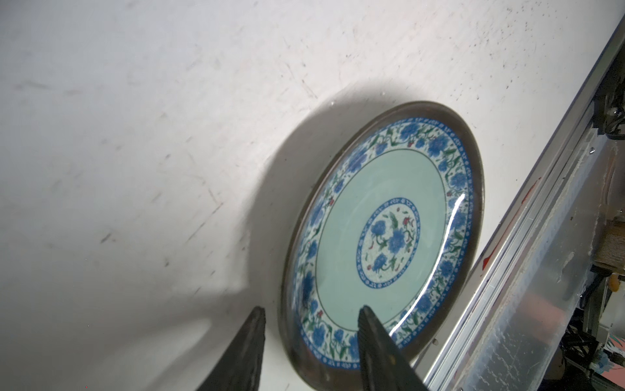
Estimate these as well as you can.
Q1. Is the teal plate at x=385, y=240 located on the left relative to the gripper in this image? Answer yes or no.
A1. No.

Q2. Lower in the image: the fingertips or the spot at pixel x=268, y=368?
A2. The spot at pixel x=268, y=368.

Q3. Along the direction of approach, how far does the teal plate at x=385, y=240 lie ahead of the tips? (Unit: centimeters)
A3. 4.0 cm.

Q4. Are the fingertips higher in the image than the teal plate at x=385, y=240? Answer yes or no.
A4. No.

